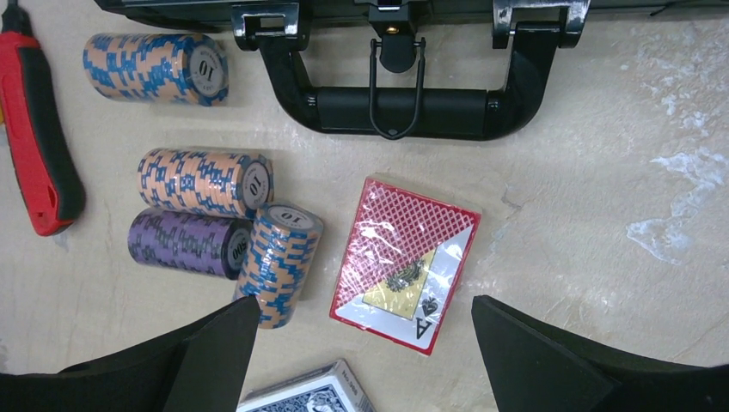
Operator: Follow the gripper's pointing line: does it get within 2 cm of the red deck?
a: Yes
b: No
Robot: b: No
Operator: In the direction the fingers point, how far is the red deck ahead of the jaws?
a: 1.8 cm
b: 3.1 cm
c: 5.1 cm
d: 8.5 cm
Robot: c: 5.1 cm
